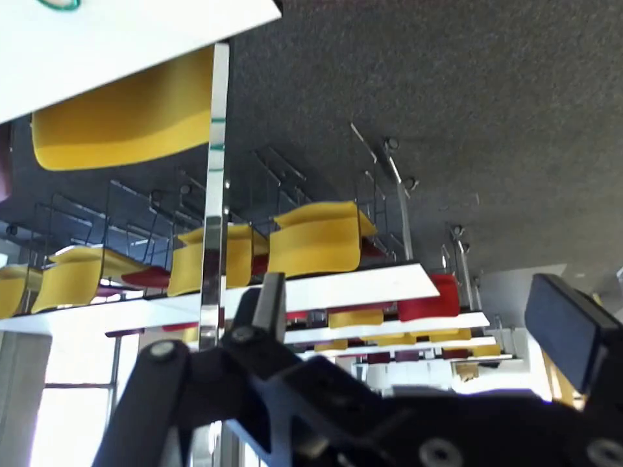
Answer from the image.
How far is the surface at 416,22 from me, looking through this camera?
~164.6 cm.

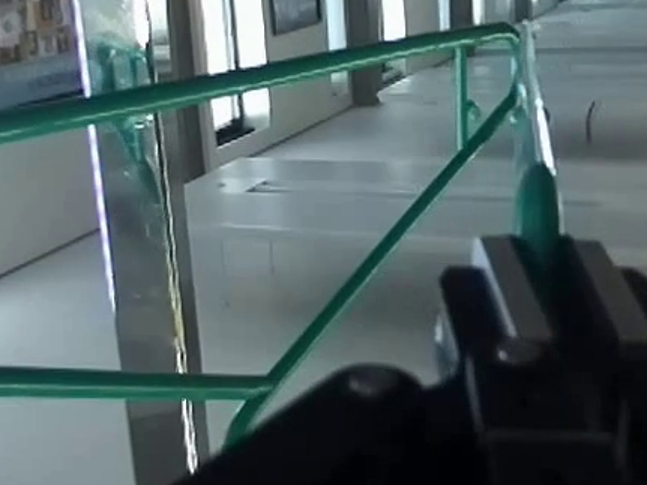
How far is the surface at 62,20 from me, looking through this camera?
~516.3 cm.

